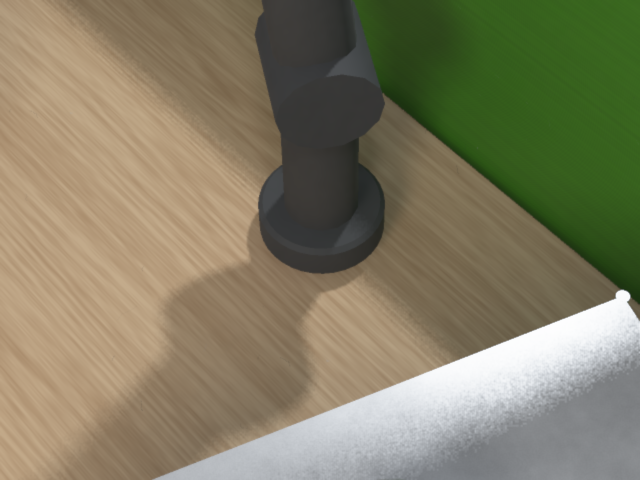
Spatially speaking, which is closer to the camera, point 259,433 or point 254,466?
point 254,466

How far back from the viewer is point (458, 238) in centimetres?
123.3

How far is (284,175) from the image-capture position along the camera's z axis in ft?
3.84

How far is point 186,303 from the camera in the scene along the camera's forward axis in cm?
119.9

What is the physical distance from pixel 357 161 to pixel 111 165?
0.25m

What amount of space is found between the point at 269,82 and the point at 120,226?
24.8cm

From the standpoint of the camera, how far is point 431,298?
1199mm

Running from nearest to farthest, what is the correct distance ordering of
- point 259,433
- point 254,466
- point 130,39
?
point 254,466 < point 259,433 < point 130,39

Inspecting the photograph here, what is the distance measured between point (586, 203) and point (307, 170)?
9.16 inches

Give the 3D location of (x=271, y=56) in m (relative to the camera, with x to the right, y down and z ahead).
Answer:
(-0.035, -0.134, 1.061)

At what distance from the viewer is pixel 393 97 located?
1.33m

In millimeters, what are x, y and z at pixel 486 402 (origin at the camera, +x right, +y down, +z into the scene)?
(105, 102, 915)

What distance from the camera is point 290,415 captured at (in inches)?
44.82

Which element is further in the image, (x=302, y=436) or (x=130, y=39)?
(x=130, y=39)

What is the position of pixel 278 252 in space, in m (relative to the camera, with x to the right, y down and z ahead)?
(-0.034, 0.010, 1.209)

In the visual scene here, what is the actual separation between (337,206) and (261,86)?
0.680 feet

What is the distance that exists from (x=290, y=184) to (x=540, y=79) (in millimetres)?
213

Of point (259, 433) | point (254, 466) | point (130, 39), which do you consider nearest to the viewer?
point (254, 466)

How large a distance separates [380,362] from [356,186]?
144 mm

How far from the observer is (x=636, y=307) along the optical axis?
1191mm

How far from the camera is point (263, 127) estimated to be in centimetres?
130.6

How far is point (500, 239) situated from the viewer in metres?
1.23
